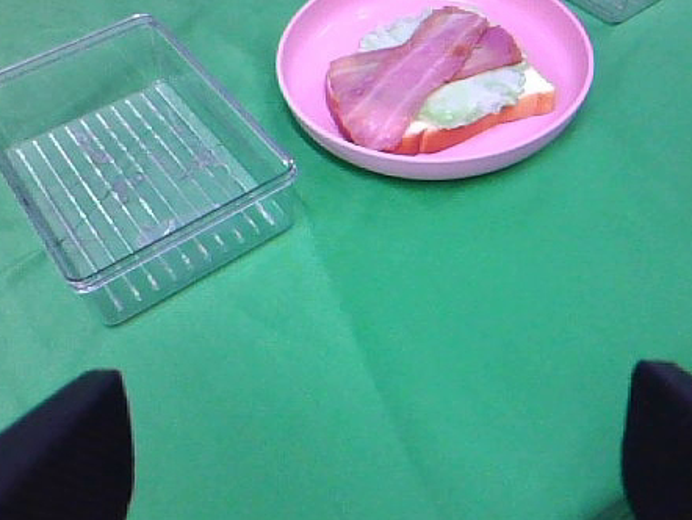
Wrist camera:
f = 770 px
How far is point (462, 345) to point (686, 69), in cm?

My estimate is 28 cm.

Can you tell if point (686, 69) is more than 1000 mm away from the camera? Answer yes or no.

No

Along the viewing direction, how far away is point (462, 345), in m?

Approximately 0.41 m.

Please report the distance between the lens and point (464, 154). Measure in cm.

The depth is 48 cm.

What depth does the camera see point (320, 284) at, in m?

About 0.44 m from the camera.

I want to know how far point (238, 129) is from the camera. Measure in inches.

I'd say 19 in.

